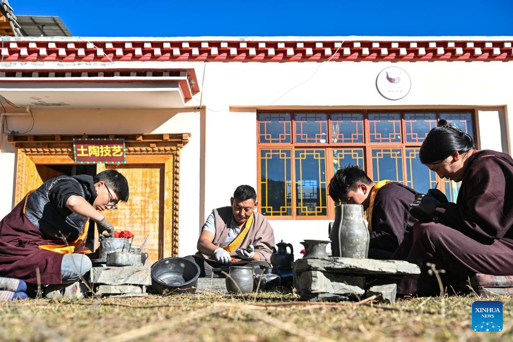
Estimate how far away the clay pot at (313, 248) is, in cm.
323.6
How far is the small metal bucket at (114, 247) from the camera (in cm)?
423.4
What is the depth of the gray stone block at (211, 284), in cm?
479.7
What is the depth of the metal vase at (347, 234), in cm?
307.6
